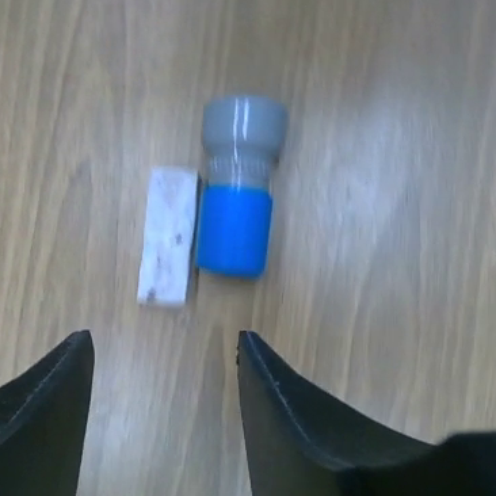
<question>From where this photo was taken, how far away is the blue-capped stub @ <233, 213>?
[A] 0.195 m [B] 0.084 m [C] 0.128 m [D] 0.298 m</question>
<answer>[A] 0.195 m</answer>
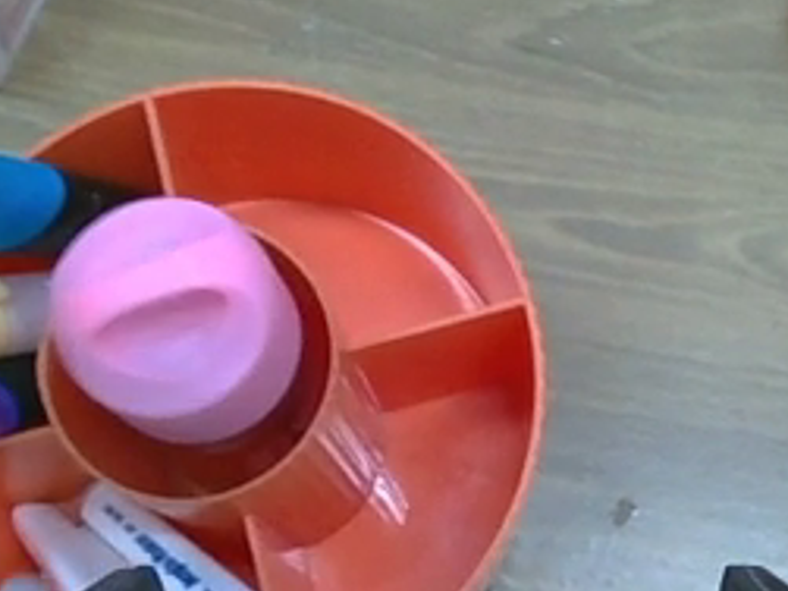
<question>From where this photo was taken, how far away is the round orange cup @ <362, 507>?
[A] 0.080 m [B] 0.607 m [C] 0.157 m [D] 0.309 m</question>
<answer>[D] 0.309 m</answer>
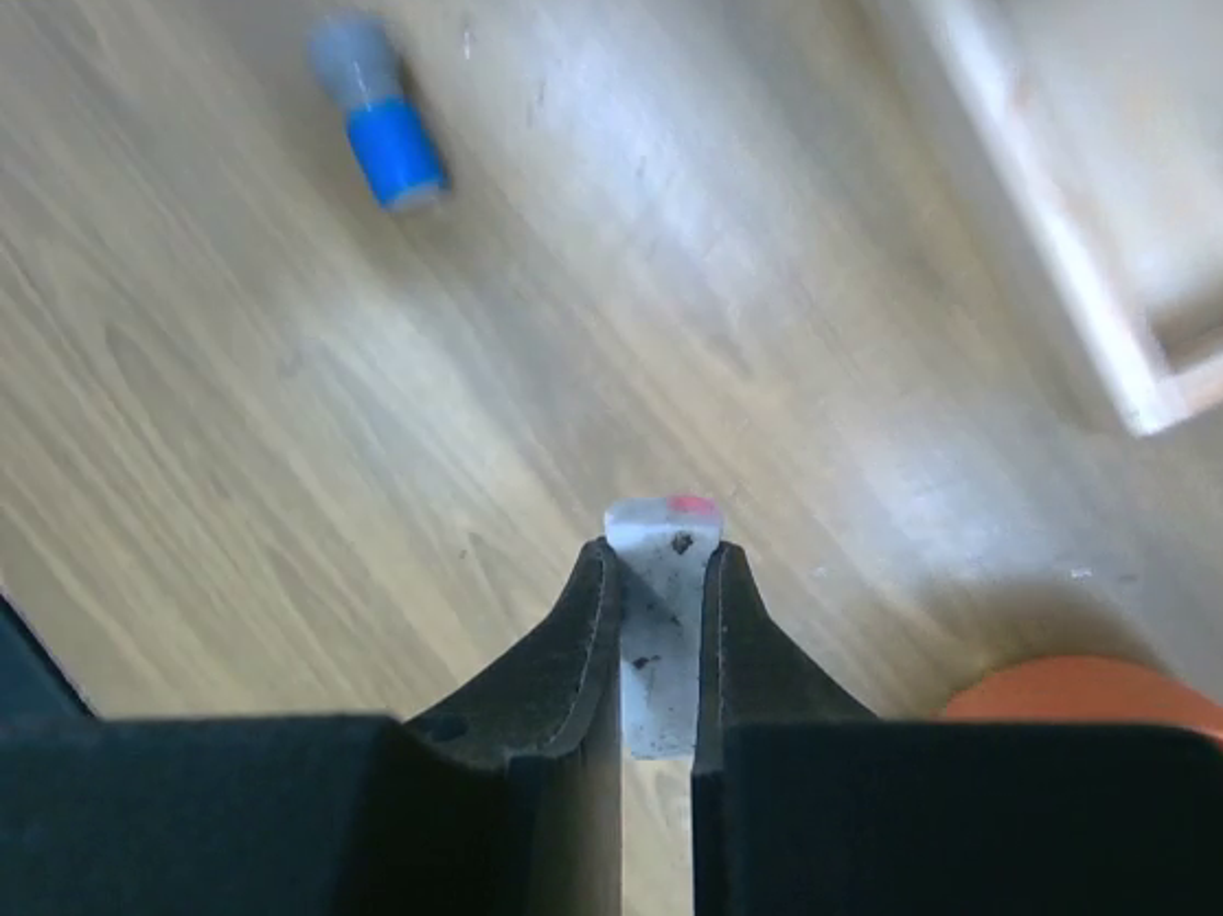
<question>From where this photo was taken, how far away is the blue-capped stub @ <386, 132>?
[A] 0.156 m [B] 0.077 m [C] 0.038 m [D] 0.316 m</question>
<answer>[D] 0.316 m</answer>
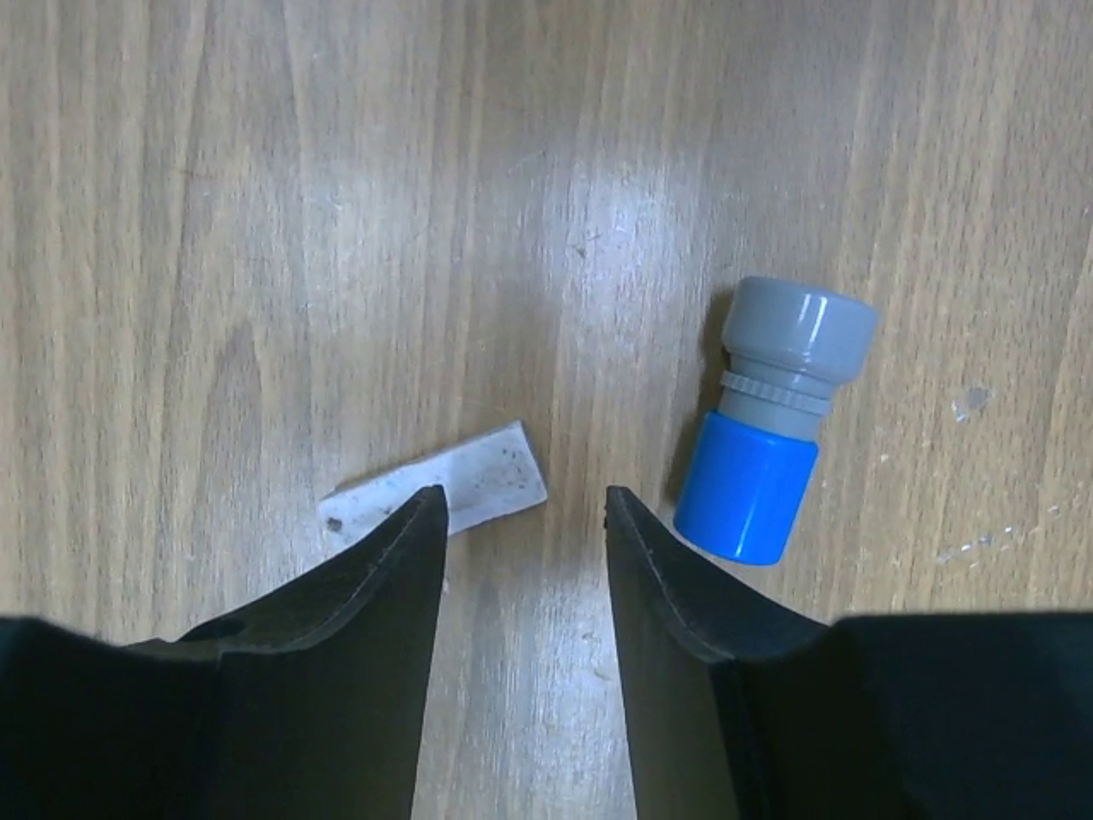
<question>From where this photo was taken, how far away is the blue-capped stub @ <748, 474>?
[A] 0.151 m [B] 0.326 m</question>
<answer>[A] 0.151 m</answer>
